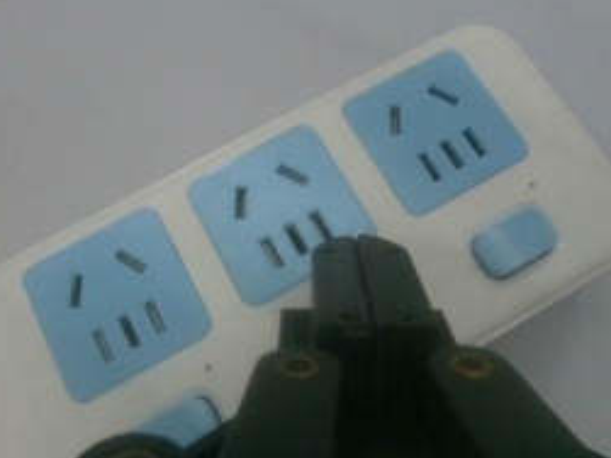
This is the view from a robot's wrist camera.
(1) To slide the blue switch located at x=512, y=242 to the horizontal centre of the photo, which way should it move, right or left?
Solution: Left
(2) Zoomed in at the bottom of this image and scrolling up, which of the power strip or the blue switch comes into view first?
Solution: The blue switch
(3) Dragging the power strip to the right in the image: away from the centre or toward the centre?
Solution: Away from the centre
